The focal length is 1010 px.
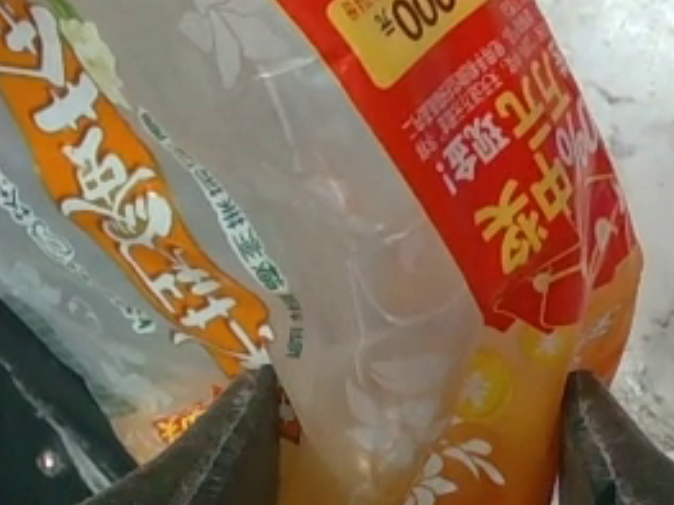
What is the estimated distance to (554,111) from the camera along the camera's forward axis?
0.129m

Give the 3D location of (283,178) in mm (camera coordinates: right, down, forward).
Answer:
(-6, -9, 123)

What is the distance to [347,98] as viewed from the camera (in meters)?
0.113

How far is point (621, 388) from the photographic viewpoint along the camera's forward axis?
0.304m

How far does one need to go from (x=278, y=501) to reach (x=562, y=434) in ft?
0.133

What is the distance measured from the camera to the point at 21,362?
46.4 centimetres

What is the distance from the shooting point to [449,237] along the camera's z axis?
0.116 meters

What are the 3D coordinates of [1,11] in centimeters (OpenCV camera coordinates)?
(-4.6, -3.3, 14.5)

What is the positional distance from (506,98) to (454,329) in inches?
1.15

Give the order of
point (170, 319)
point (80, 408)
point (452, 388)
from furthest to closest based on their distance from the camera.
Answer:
point (80, 408) > point (170, 319) > point (452, 388)

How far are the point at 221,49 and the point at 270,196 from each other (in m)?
0.018

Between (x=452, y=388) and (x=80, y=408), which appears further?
(x=80, y=408)

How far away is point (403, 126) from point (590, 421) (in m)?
0.041

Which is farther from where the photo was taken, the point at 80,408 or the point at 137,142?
the point at 80,408

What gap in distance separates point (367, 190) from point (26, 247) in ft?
0.241

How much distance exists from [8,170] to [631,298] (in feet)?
0.321

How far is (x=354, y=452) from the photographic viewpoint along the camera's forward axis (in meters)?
0.135

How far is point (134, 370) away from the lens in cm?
17.0

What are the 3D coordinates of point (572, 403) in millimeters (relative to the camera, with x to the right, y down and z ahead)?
(31, 20, 129)

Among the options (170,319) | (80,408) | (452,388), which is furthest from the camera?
(80,408)

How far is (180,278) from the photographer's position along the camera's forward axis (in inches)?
5.79

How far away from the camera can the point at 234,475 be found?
0.113m
